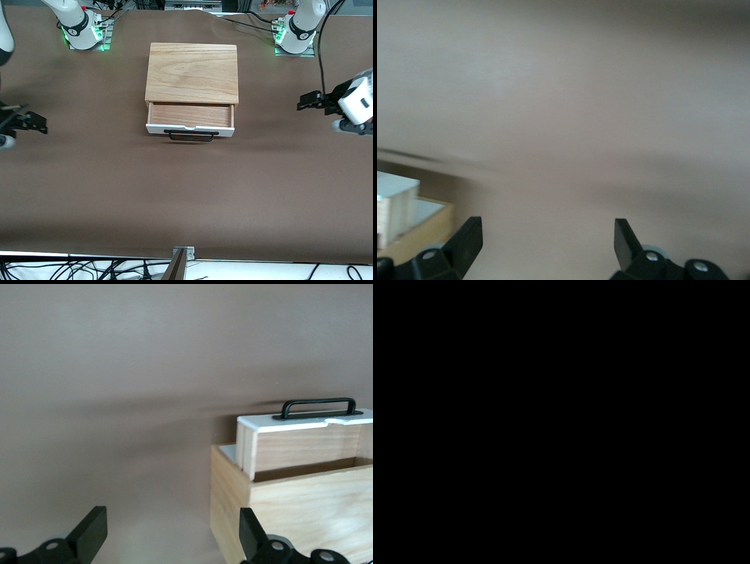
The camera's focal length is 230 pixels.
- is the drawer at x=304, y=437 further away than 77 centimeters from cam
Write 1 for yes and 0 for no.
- 0
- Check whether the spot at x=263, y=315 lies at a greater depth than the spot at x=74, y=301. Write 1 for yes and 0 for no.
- 1
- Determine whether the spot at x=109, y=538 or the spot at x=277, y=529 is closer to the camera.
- the spot at x=277, y=529
